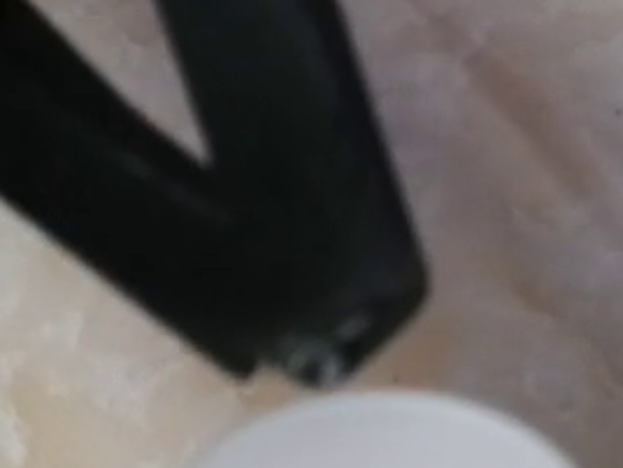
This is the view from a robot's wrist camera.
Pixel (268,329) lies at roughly nine centimetres from the camera.
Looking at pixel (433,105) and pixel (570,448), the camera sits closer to pixel (570,448).
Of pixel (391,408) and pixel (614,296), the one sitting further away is pixel (614,296).
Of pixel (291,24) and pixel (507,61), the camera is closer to pixel (291,24).
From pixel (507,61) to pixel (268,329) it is twenty-seven centimetres.
